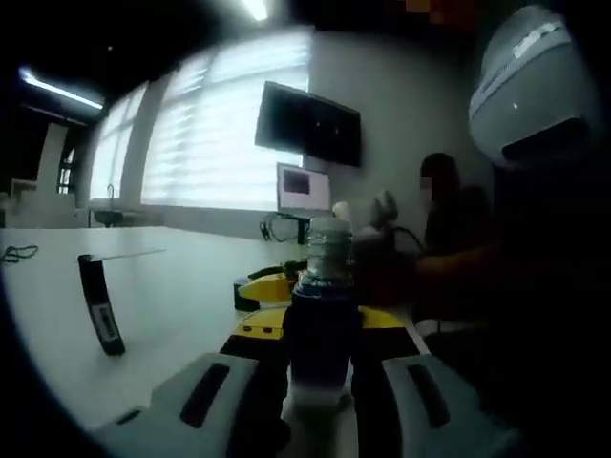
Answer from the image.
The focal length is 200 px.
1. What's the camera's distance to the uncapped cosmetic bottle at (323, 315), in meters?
About 0.089 meters.
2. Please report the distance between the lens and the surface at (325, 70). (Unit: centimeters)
About 129.3 centimeters.
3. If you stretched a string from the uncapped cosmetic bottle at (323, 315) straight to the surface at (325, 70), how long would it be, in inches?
About 68.8 inches.
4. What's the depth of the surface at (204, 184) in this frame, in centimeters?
About 145.2 centimeters.
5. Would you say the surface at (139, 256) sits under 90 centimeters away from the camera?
Yes.
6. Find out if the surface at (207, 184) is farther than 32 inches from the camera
Yes.
